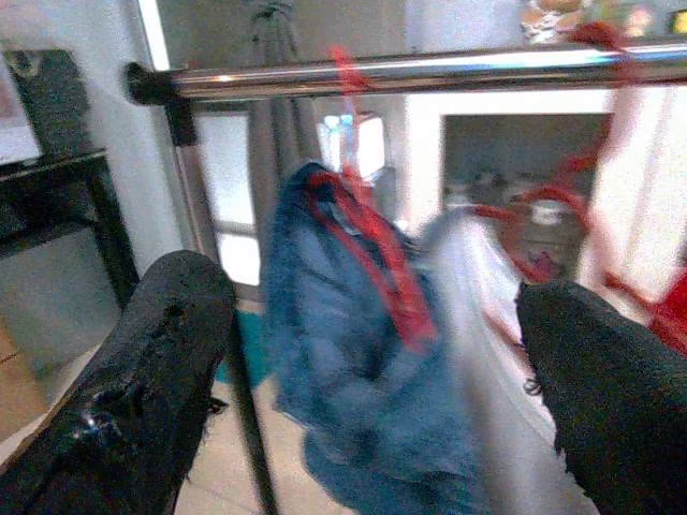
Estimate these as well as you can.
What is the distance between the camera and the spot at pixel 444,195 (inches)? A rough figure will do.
34
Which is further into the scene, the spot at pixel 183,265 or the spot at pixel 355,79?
spot at pixel 355,79
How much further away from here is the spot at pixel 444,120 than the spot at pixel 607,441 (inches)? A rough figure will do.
29
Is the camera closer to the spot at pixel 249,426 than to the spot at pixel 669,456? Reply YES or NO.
NO
